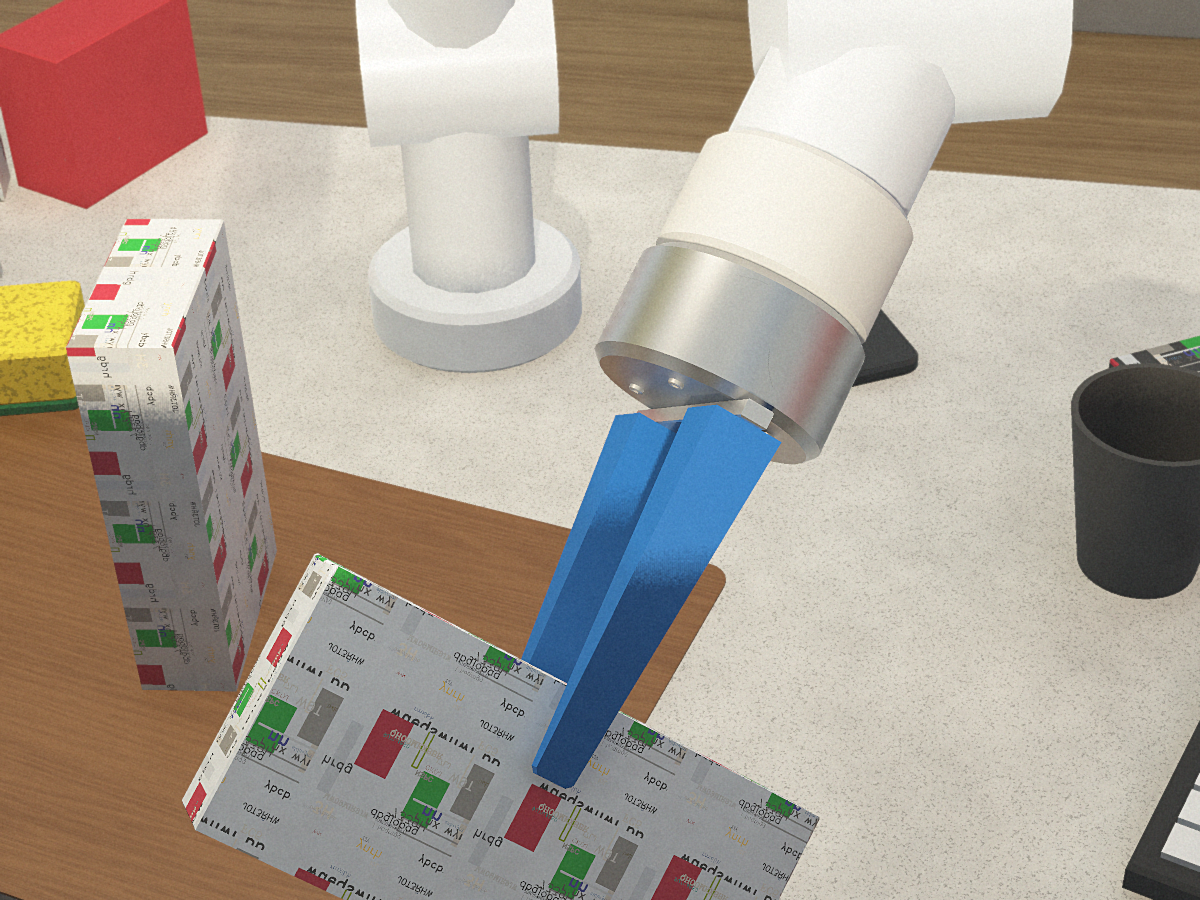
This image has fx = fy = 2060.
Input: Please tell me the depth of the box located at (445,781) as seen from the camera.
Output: 59.7 cm
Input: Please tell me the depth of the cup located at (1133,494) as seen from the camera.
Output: 83.4 cm
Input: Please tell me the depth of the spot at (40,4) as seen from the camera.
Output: 363.2 cm
